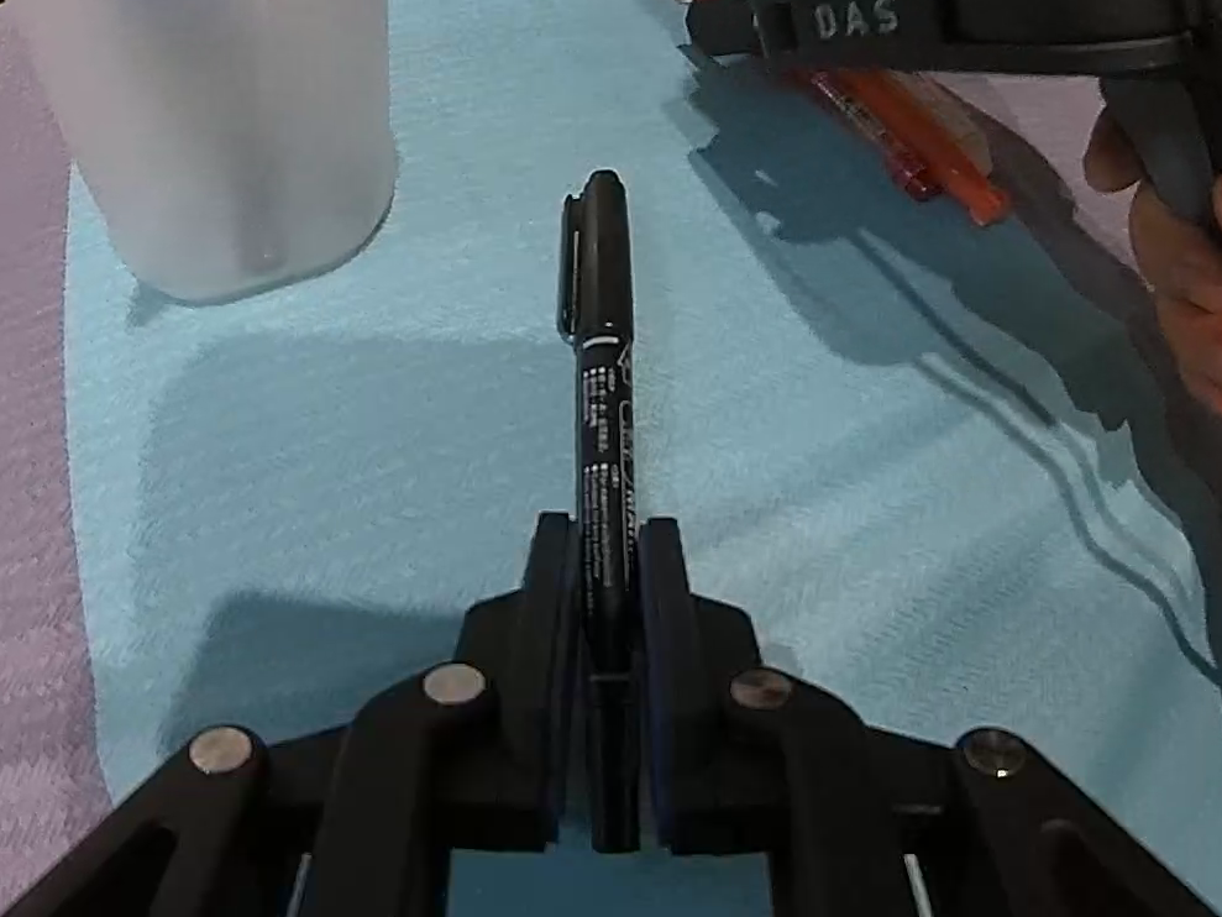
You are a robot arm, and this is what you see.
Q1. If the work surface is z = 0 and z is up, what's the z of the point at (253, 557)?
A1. 0.0cm.

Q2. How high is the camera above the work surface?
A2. 12.7cm.

